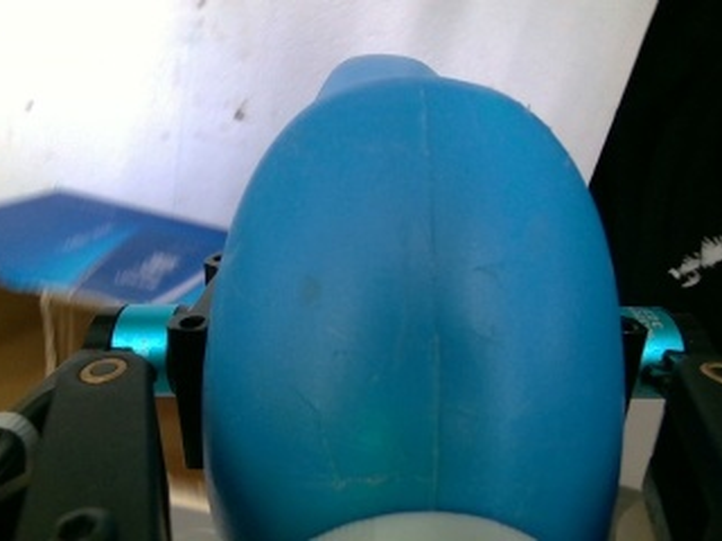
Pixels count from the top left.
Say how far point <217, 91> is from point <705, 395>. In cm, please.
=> 34.2 centimeters
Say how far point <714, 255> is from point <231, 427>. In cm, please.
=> 49.4 centimeters
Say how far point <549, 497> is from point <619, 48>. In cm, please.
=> 35.8 centimeters
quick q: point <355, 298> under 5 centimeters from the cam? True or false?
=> false
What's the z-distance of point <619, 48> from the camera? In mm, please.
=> 335 millimeters
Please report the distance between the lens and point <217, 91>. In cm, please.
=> 34.3 centimeters
